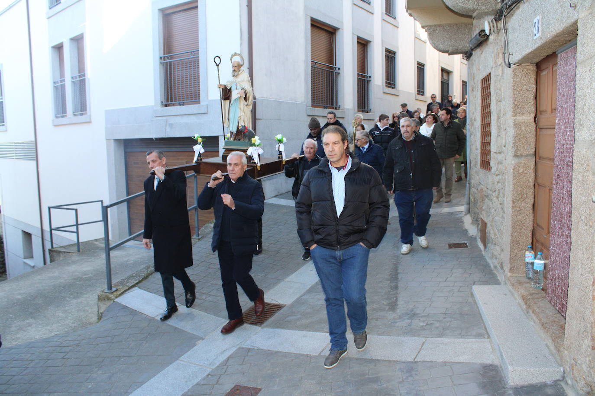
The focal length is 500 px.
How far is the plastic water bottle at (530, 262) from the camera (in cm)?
463.3
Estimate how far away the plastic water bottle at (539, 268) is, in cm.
441.8
